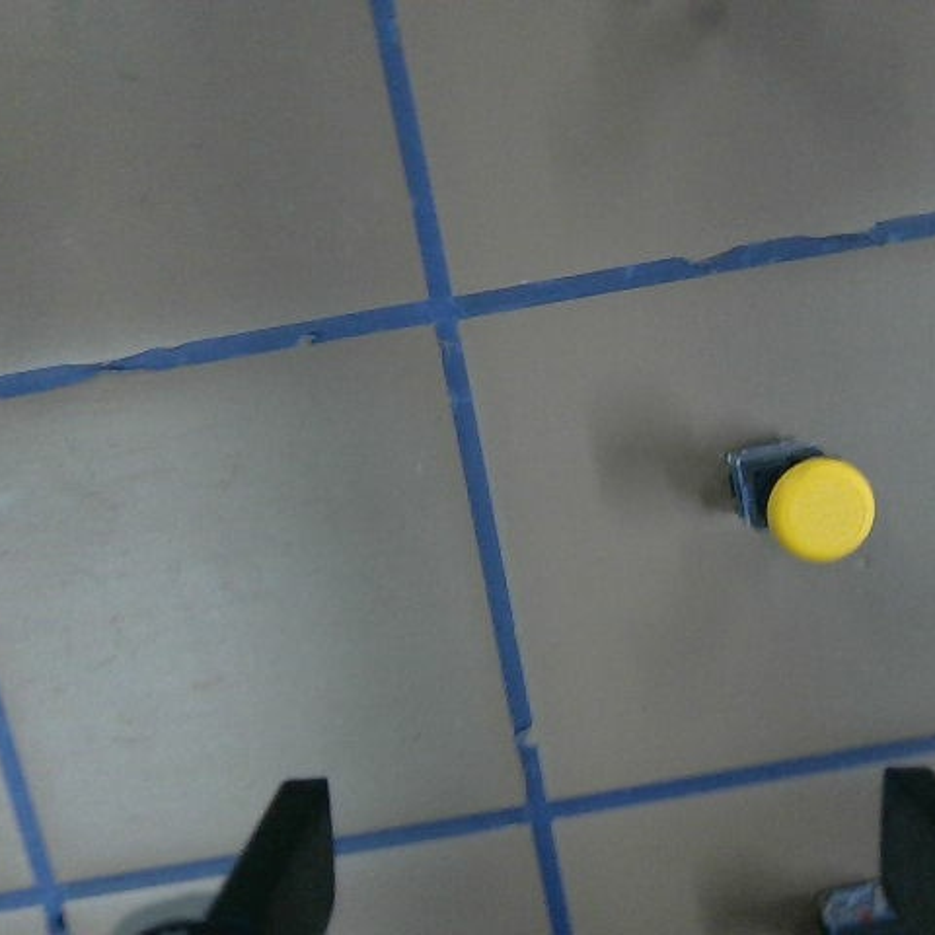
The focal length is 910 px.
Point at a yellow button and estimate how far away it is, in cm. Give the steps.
Position in the image: (822, 505)
Opposite edges: (768, 510), (875, 510)
Span in pixels = 875 − 768 = 107 px
Real span ≈ 3.8 cm
Distance from the camera = focal length × real span / span in pixels = 910 × 3.8 / 107 = 32.3 cm
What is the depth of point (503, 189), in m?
0.38
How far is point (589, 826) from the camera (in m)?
0.43
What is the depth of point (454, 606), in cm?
41.1
